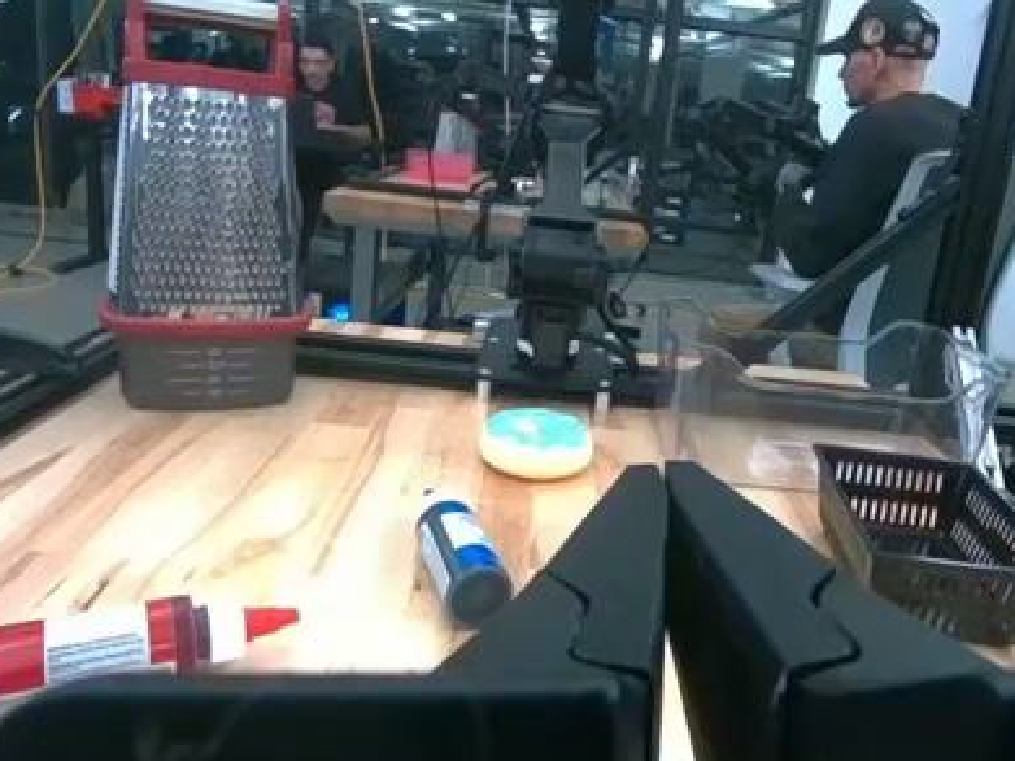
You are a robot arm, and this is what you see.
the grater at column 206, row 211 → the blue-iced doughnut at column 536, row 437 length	29.6cm
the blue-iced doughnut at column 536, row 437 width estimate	8.2cm
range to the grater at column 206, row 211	62.1cm
